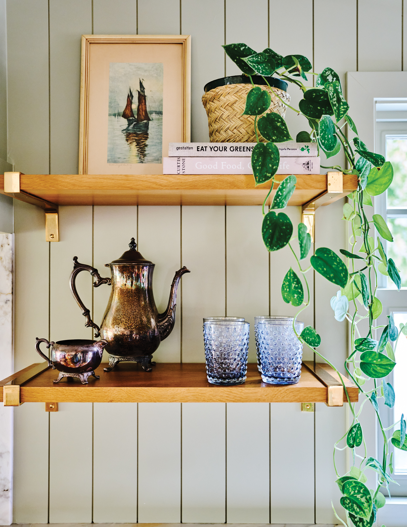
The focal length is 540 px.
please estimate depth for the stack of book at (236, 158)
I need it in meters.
~0.866 m

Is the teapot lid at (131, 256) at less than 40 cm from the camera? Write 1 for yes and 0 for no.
0

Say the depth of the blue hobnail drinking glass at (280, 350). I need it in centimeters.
~88.6 cm

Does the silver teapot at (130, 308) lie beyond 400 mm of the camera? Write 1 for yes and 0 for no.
1

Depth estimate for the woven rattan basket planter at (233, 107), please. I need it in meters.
~0.893 m

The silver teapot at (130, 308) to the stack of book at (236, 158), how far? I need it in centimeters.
~31.6 cm

